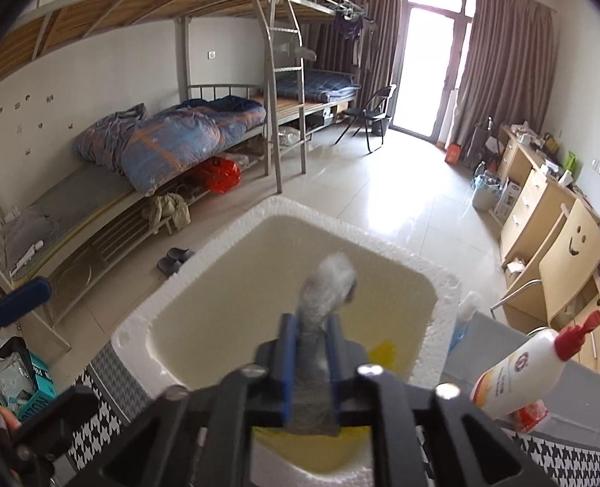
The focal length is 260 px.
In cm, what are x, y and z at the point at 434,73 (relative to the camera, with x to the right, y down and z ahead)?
(170.4, -225.2, 244.8)

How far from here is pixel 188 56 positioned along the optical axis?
5.540 feet

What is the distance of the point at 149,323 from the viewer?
12.7cm

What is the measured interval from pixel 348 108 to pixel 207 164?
2.15 meters

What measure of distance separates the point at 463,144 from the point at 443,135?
40.6 cm

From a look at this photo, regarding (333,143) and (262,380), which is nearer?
(262,380)

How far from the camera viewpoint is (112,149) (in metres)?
1.16

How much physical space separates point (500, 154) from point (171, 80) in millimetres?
3266

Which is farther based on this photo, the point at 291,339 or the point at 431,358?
the point at 431,358

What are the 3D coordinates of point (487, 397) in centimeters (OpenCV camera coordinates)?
(20.1, 16.4, 18.3)

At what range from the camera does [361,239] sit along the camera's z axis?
0.601 ft

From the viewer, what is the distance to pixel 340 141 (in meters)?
2.71

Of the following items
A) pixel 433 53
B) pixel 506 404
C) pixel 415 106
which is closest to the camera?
pixel 506 404

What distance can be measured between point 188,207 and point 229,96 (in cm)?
86.8

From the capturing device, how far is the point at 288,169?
2132mm

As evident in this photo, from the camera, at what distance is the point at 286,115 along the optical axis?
1.80 m

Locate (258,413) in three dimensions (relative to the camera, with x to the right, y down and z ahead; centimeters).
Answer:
(-1.3, 4.9, 6.2)

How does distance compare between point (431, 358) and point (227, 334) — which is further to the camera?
point (227, 334)

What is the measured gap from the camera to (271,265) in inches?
8.69

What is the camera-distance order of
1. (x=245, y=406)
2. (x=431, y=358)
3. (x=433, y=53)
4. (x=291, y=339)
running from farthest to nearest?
(x=433, y=53), (x=431, y=358), (x=291, y=339), (x=245, y=406)

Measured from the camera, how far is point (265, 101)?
161.5 centimetres

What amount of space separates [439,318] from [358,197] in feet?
6.00

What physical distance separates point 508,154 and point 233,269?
2.73m
